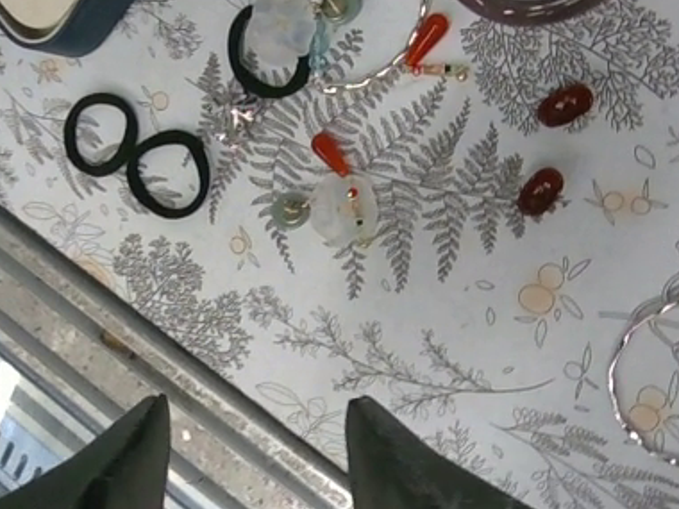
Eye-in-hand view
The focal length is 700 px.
I'm wondering how far the spot at pixel <45, 138> is from the spot at pixel <576, 4>. [inches] Digits only.

9.3

Which of the spot at pixel <576, 4> or the spot at pixel <45, 138> is the shorter distance from the camera?

spot at pixel <576, 4>

Is the spot at pixel <599, 313> farther from the camera than the spot at pixel <174, 375>, or is it the other way around?

spot at pixel <174, 375>

Depth of the spot at pixel <299, 181> from the viewer (inches)? Digits only.

11.7

From this vantage point, how far off is the spot at pixel <301, 304> (inches)? Digits only.

11.9

